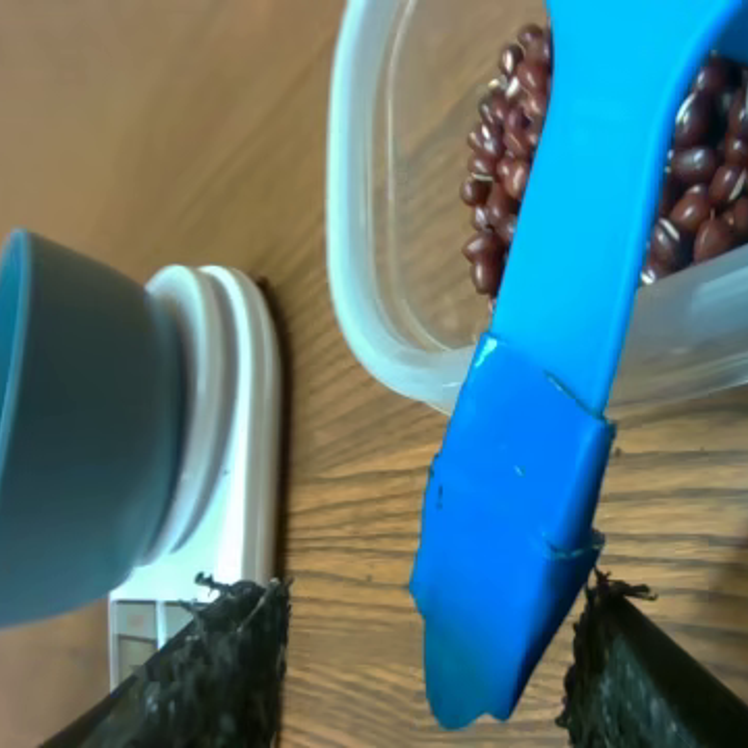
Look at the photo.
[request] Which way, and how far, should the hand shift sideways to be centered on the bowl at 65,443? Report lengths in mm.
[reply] Left 124 mm.
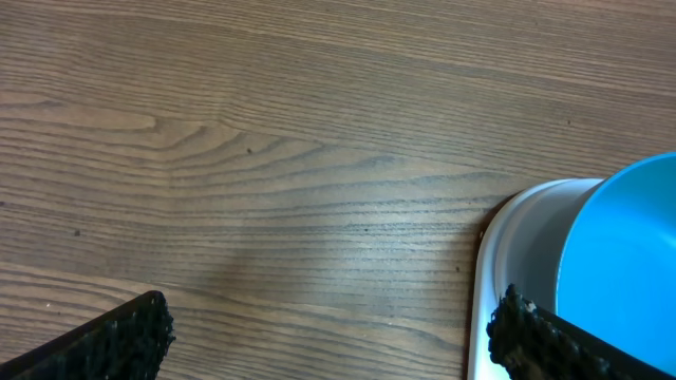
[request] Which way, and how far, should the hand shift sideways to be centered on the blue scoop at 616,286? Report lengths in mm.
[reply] Right 173 mm.
